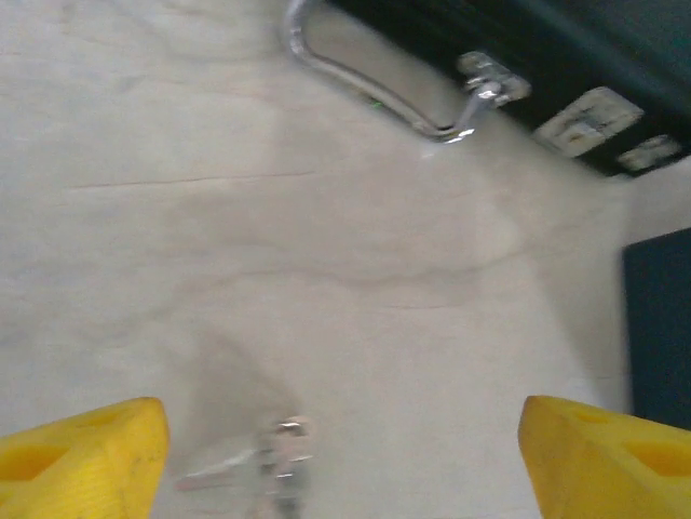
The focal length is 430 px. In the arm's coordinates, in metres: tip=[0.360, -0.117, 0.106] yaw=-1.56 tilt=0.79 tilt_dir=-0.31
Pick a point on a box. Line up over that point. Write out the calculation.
Box: at (659, 324)
Spot straight below the gripper: (279, 405)
Error right in the image: about 0.176 m
Error up in the image: about 0.033 m
Image right, in the arm's axes = (cos(yaw), sin(yaw)) = (cos(-1.56), sin(-1.56)) = (0.011, -1.000)
Image up, in the arm's axes = (-sin(yaw), cos(yaw)) = (1.000, 0.011)
Move = error right * image right + error up * image up = 0.176 * (0.011, -1.000) + 0.033 * (1.000, 0.011) = (0.035, -0.176) m
Target = tip + move = (0.360, -0.117) + (0.035, -0.176) = (0.395, -0.293) m
Distance to move = sqrt(0.035^2 + (-0.176)^2) = 0.179 m
Lined up before the move (within 0.02 m)? 0.179 >= 0.02, so no
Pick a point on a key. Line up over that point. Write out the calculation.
Key: at (275, 465)
Spot straight below the gripper: (279, 405)
Error right in the image: about -0.001 m
Error up in the image: about -0.023 m
Image right, in the arm's axes = (cos(yaw), sin(yaw)) = (cos(-1.56), sin(-1.56)) = (0.011, -1.000)
Image up, in the arm's axes = (-sin(yaw), cos(yaw)) = (1.000, 0.011)
Move = error right * image right + error up * image up = -0.001 * (0.011, -1.000) + (-0.023) * (1.000, 0.011) = (-0.023, 0.001) m
Target = tip + move = (0.360, -0.117) + (-0.023, 0.001) = (0.337, -0.116) m
Distance to move = sqrt((-0.023)^2 + 0.001^2) = 0.023 m
Lined up before the move (within 0.02 m)? 0.023 >= 0.02, so no
